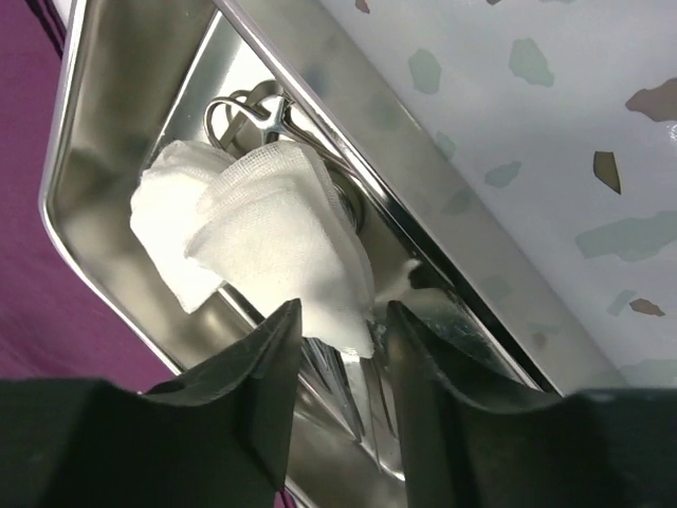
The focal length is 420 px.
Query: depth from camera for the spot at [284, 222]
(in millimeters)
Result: 133 millimeters
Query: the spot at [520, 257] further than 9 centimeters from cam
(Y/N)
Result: Y
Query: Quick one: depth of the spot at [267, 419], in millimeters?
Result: 87 millimeters
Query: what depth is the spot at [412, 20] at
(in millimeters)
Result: 110 millimeters
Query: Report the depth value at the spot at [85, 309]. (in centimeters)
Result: 32.6 centimeters
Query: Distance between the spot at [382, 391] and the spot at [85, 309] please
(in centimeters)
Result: 25.9 centimeters
